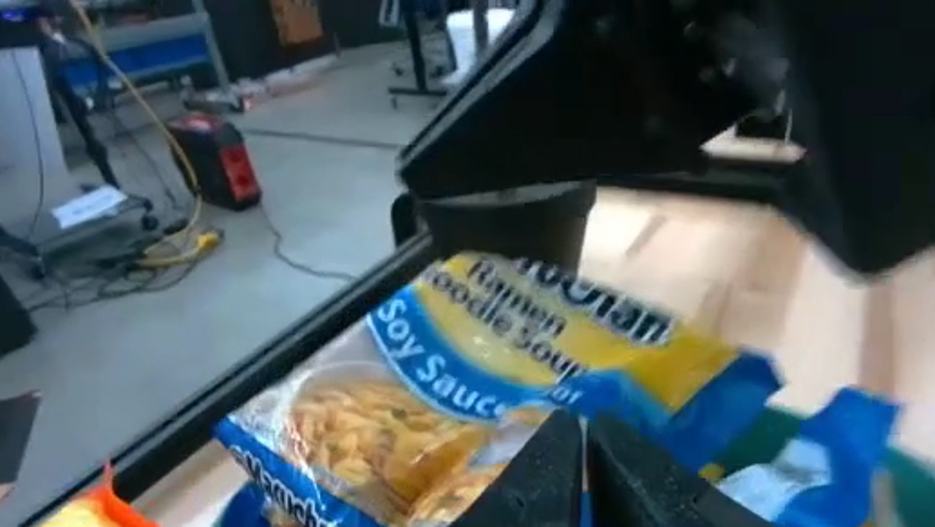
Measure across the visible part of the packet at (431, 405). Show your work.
Real span ~ 13.5 cm
Opposite edges: (240, 462), (687, 329)
Span in the image = sqrt((687 - 240)**2 + (462 - 329)**2) = 466 px
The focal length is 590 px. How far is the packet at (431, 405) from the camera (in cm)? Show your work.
Depth = focal length * real span / span in the image = 590 * 13.5 / 466 = 17.1 cm
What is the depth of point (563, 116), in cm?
14.5
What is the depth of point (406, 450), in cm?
15.8
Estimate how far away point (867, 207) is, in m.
0.084
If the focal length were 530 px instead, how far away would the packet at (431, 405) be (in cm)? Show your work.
Depth = focal length * real span / span in the image = 530 * 13.5 / 466 = 15.4 cm
